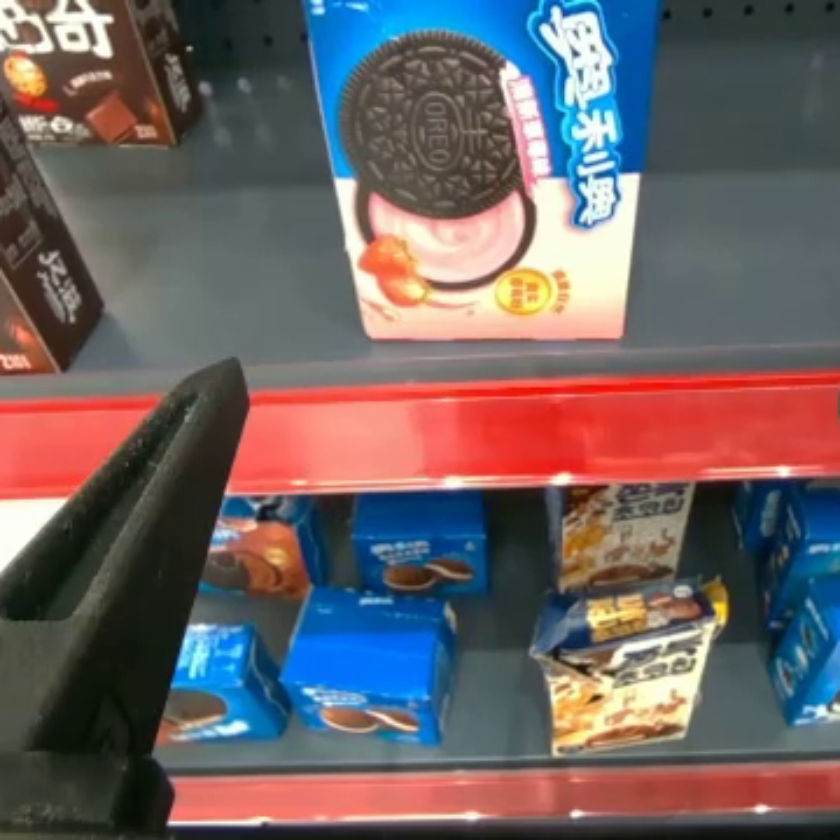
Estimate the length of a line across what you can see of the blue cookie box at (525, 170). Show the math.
Actual size: about 9.2 cm
Edges: (332, 170), (642, 170)
Size in pixels = 642 - 332 = 310 px
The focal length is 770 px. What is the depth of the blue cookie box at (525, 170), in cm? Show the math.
Depth = focal length * actual size / size in pixels = 770 * 9.2 / 310 = 22.9 cm
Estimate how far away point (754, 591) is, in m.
0.63
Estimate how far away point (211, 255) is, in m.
0.32
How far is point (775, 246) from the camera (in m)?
0.30
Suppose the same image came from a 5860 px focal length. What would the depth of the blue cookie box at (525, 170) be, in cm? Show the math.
Depth = focal length * actual size / size in pixels = 5860 * 9.2 / 310 = 173.9 cm
